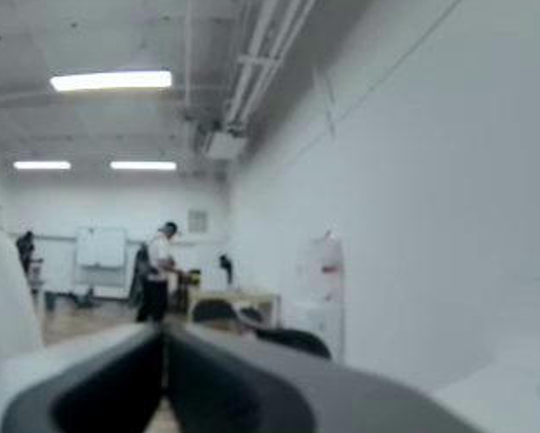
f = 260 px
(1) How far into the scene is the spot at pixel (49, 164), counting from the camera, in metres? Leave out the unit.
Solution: 3.75
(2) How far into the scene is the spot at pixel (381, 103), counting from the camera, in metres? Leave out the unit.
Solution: 1.54
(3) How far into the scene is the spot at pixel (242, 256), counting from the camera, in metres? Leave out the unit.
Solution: 4.74
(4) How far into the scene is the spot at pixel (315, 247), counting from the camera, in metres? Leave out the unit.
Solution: 1.95
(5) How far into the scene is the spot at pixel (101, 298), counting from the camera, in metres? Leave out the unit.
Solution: 4.87
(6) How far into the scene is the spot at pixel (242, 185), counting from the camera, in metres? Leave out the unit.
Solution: 4.84
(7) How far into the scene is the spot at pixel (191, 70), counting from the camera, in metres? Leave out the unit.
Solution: 3.02
